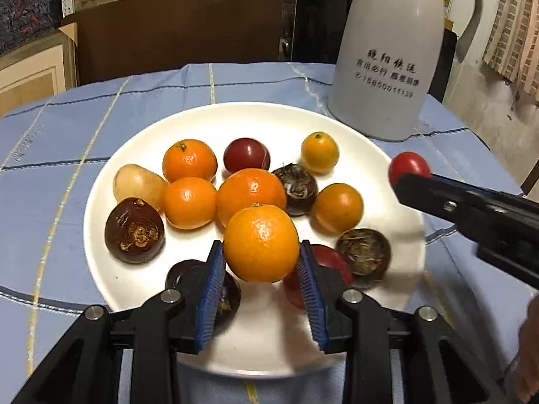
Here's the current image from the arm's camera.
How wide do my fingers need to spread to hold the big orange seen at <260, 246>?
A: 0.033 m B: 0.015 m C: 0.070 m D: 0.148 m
A: 0.033 m

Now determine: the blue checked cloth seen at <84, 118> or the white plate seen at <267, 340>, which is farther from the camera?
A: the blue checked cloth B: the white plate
A: the blue checked cloth

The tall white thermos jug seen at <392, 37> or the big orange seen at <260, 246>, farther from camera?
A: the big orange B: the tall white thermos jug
B: the tall white thermos jug

